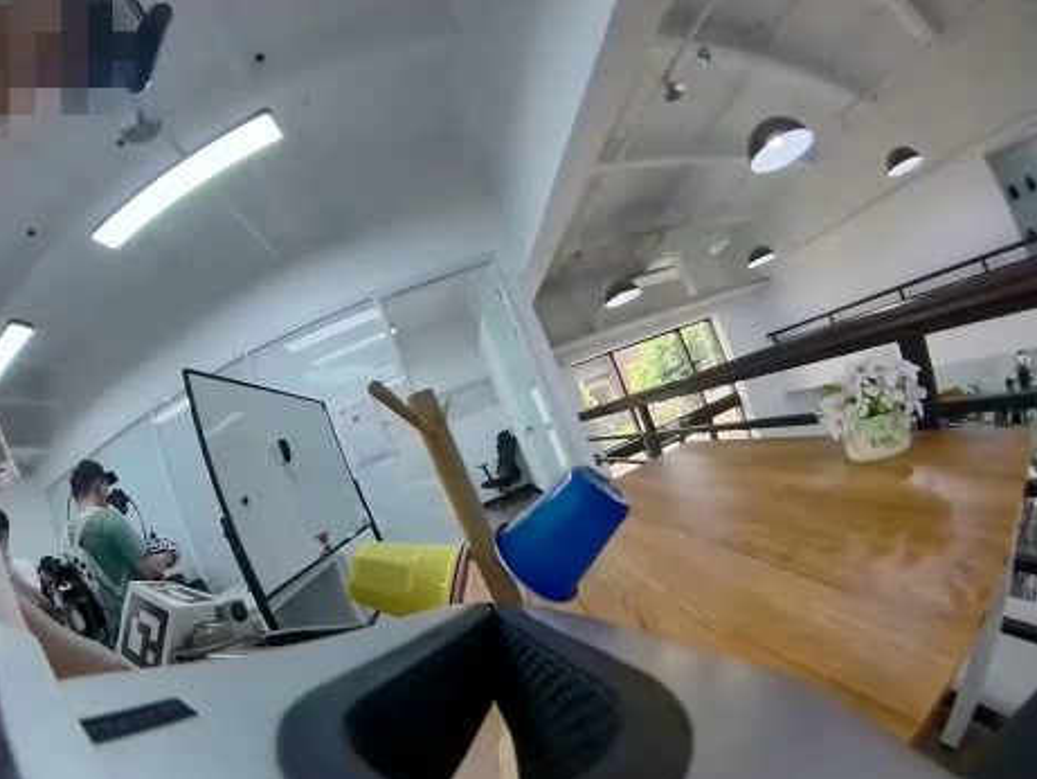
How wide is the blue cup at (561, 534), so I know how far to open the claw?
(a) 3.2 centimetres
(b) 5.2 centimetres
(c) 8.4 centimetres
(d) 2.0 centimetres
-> b
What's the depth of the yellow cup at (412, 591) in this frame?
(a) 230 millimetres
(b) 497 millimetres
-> a
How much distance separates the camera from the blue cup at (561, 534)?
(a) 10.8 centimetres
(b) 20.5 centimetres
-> b
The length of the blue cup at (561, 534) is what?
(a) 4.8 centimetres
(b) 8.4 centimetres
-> b
